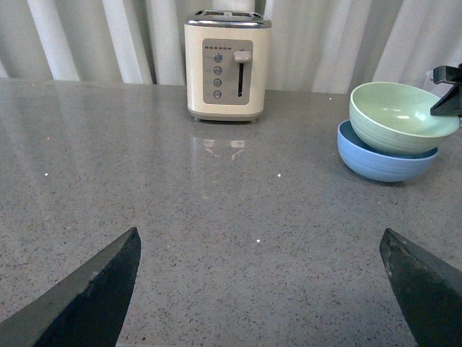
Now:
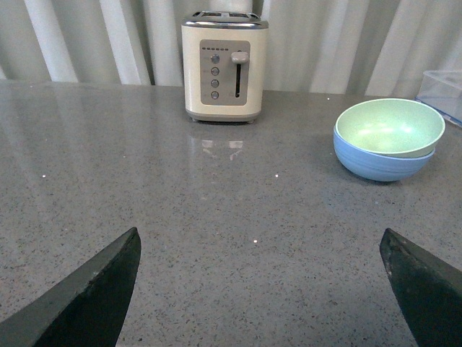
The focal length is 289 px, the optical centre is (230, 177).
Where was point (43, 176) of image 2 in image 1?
[46, 174]
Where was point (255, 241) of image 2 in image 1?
[258, 240]
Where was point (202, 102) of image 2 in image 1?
[204, 101]
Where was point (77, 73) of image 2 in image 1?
[79, 72]
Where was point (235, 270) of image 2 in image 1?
[238, 269]
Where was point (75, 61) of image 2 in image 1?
[77, 59]
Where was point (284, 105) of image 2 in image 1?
[286, 105]
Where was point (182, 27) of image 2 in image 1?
[185, 25]
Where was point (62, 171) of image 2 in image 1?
[64, 170]
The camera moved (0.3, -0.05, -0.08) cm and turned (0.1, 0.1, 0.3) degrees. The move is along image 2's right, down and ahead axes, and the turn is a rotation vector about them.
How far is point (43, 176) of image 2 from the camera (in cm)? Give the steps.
Same point in image 1: (46, 174)
Lens distortion: small
With the camera's turn undone = (46, 174) rotated by (-0.1, -0.1, -0.3) degrees = (45, 175)
Shift in x = 45 - 43 = 2 px, too small to triangulate
Depth ≈ 39.7 cm
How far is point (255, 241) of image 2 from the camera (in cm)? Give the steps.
Same point in image 1: (258, 240)
Lens distortion: small
With the camera's turn undone = (258, 240) rotated by (-0.1, -0.1, -0.3) degrees = (258, 240)
Shift in x = 258 - 255 = 3 px, too small to triangulate
Depth ≈ 30.5 cm
